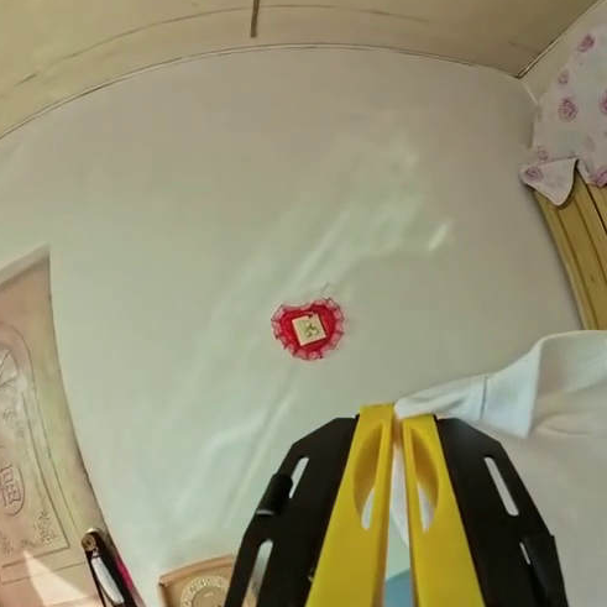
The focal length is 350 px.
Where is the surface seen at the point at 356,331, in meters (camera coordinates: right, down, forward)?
(0.272, 0.141, 1.800)

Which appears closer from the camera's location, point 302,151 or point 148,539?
point 148,539

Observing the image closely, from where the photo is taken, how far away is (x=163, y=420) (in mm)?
1590

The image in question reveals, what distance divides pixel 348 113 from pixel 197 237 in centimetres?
124.5

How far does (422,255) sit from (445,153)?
0.842m

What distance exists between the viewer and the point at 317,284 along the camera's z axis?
185.3 cm

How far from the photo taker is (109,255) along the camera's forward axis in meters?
1.808

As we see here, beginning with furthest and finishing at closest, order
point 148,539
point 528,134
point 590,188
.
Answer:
1. point 528,134
2. point 590,188
3. point 148,539

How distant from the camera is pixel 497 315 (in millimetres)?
1944

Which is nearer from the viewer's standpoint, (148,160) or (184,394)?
(184,394)

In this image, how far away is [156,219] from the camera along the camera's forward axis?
1.881 meters

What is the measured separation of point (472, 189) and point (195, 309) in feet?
6.105

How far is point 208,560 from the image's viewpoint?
1.374 m

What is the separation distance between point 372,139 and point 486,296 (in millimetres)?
1228

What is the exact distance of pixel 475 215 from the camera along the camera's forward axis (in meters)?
2.128

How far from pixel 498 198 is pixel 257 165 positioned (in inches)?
62.07

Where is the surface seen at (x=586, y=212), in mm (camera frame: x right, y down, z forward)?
(1776, -769, 1846)

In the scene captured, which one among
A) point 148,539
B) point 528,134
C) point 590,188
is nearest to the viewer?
point 148,539

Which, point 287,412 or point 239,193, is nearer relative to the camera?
point 287,412

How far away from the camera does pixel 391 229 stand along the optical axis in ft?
6.574

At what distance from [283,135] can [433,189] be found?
0.966m

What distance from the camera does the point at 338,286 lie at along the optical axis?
1862 mm

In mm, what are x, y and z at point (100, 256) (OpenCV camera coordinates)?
(-1092, -317, 1804)
